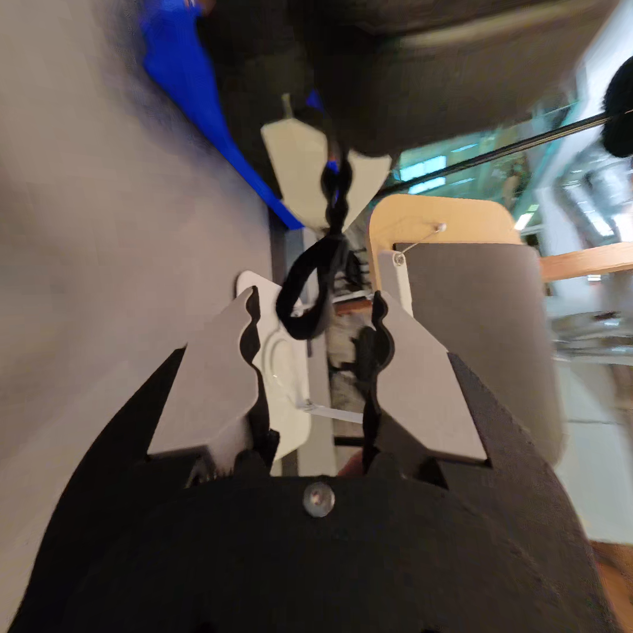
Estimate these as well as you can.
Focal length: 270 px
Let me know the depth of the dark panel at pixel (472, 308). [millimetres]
~304 mm.
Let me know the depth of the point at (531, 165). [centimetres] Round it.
~347 cm.
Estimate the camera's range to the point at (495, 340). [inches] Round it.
~12 in.
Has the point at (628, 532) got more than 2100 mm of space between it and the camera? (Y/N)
Y.
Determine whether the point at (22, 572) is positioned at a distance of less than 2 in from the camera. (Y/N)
N.
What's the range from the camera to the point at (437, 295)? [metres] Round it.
~0.28 m.
